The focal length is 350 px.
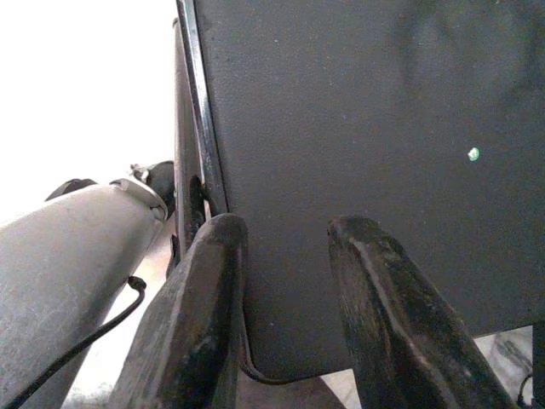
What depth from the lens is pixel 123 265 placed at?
235 millimetres

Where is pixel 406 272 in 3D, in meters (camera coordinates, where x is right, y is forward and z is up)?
(0.027, 0.069, -0.014)

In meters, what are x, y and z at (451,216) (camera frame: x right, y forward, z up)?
(0.145, 0.278, -0.012)

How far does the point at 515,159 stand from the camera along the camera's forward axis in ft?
0.919

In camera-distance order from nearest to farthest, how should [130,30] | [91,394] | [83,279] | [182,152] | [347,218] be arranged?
1. [347,218]
2. [83,279]
3. [182,152]
4. [130,30]
5. [91,394]

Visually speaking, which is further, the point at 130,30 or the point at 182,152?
the point at 130,30

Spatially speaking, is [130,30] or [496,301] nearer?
[496,301]

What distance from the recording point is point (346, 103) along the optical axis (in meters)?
0.245

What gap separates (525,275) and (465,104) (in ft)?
0.546

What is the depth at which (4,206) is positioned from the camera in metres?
0.621

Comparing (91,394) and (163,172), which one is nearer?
(163,172)

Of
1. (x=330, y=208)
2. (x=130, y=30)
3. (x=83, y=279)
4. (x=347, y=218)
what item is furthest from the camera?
(x=130, y=30)

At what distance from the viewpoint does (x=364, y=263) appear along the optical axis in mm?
72

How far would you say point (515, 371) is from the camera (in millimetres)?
767

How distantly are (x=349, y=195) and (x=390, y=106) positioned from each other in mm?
72

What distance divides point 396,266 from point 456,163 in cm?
23.7

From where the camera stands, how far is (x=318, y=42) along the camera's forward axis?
235 millimetres

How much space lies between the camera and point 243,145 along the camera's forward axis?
23.9 centimetres

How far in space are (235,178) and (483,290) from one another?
0.778 feet

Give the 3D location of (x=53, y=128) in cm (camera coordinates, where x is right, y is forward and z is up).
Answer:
(-38.7, 60.6, 12.8)

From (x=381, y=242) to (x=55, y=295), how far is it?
15.1cm

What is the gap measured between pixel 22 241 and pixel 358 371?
6.39 inches

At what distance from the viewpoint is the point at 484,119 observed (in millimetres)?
268
